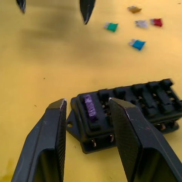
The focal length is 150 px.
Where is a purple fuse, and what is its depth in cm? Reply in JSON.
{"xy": [89, 107], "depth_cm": 12.5}
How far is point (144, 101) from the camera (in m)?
0.134
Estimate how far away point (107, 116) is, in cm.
12.3
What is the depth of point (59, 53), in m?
0.188
